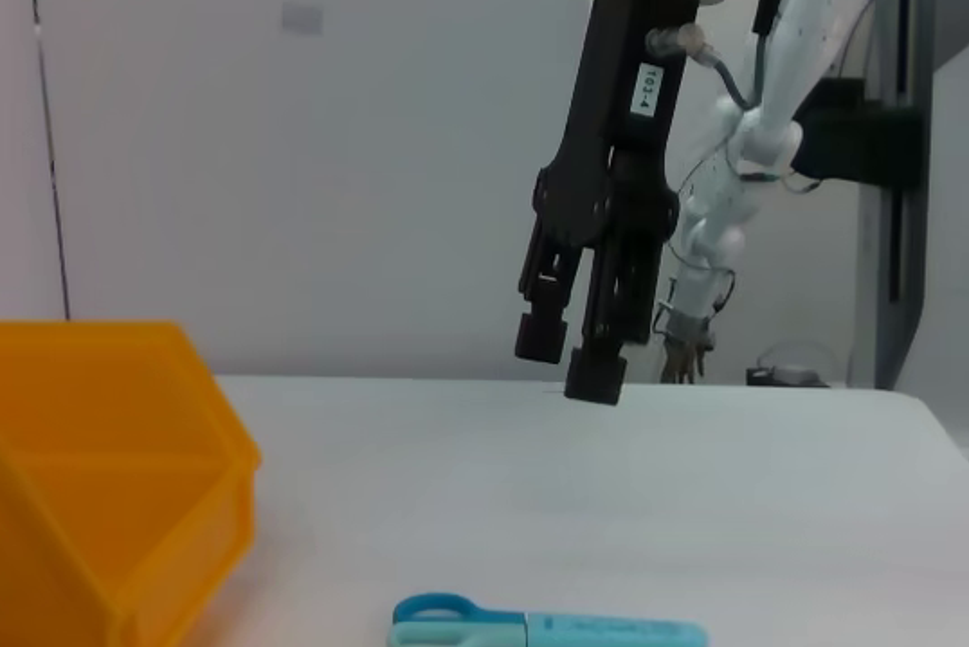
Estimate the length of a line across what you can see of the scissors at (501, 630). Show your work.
Physical size ~ 12.1 cm
Opposite edges: (391, 630), (703, 630)
Size in pixels = 703 - 391 = 312 px
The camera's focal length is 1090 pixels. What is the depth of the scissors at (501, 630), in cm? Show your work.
Distance = focal length * physical size / size in pixels = 1090 * 12.1 / 312 = 42.3 cm
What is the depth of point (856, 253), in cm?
213.0
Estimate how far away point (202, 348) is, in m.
0.832
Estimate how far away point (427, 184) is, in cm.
78.9
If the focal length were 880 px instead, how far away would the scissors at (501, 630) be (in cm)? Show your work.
Distance = focal length * physical size / size in pixels = 880 * 12.1 / 312 = 34.1 cm
